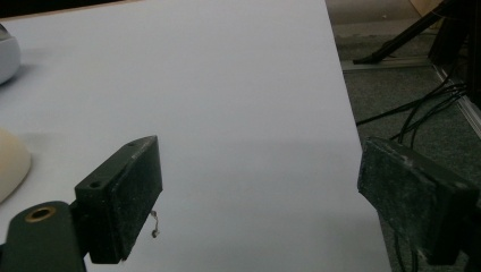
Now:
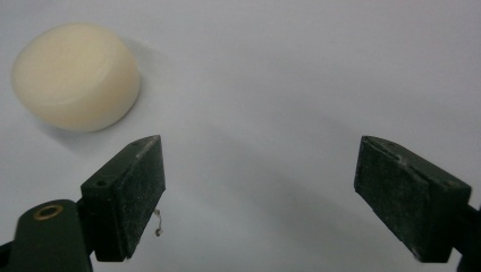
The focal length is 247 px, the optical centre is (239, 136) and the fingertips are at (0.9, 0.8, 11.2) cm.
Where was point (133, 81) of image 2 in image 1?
[25, 161]
